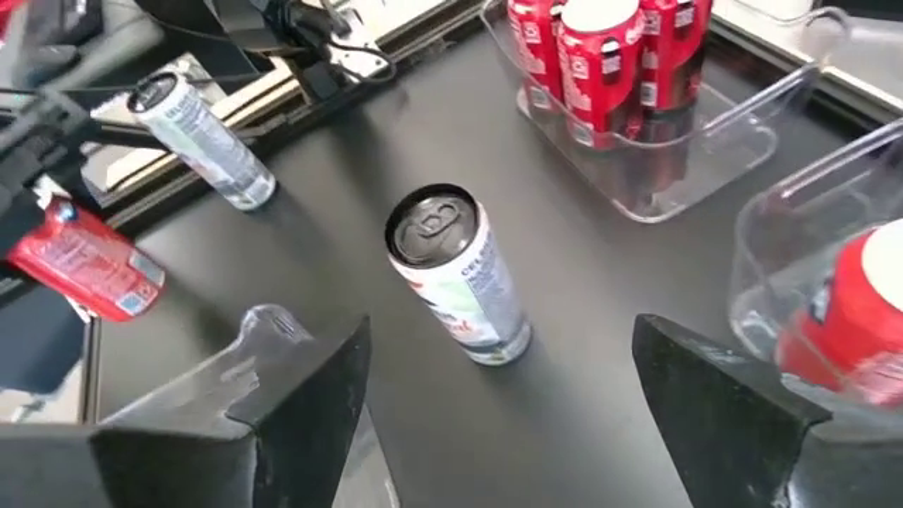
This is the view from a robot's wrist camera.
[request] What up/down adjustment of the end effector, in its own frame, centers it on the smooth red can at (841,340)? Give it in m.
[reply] You'd move 0.059 metres down.
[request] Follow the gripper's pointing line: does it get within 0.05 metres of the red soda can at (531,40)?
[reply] no
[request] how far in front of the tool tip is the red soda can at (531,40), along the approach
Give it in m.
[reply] 0.350 metres forward.
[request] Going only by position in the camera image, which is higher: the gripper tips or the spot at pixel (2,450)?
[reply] In the camera image, the gripper tips appear higher than the spot at pixel (2,450).
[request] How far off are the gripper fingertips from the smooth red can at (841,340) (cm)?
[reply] It's 20.6 centimetres.
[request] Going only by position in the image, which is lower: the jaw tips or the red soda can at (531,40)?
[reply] In the image, the jaw tips appear lower than the red soda can at (531,40).
